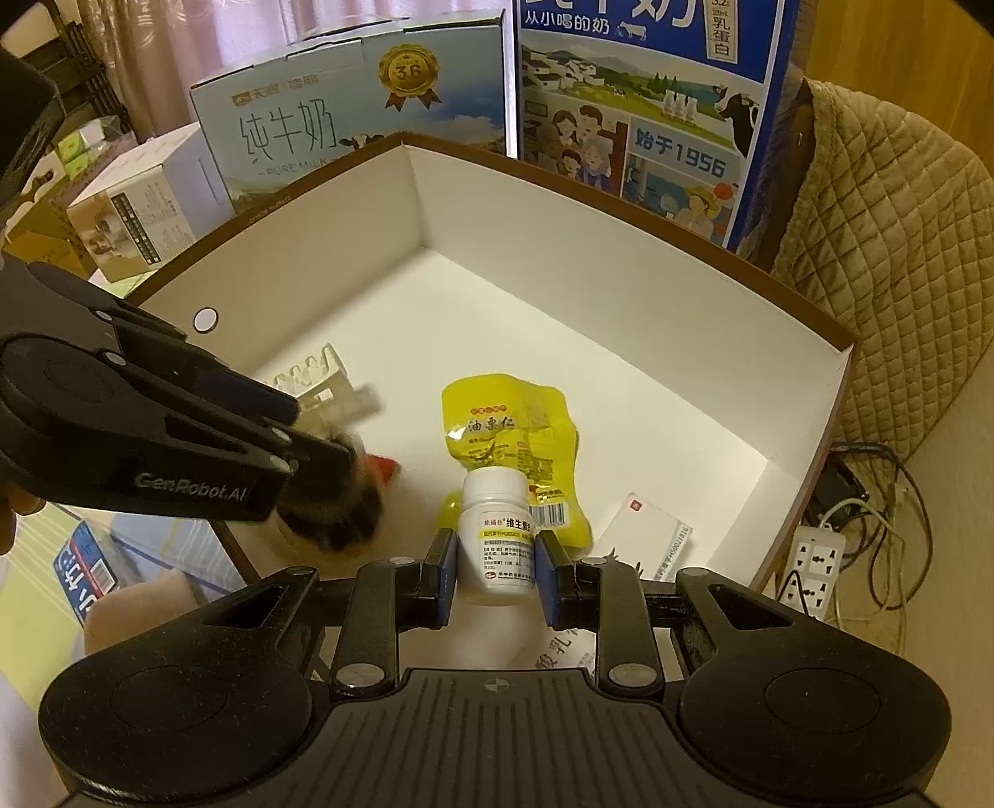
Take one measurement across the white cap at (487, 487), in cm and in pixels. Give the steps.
Physical size ≈ 2.1 cm
Opposite edges: (463, 488), (528, 487)
Apparent size = √((528 − 463)² + (488 − 487)²) = 65 px
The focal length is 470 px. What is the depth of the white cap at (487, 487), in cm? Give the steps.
Distance = focal length × physical size ÷ apparent size = 470 × 2.1 ÷ 65 = 15.2 cm
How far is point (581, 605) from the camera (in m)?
0.095
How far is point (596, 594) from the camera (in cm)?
9.4
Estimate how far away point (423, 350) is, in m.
0.328
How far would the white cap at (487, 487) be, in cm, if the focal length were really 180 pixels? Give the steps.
Distance = focal length × physical size ÷ apparent size = 180 × 2.1 ÷ 65 = 5.8 cm
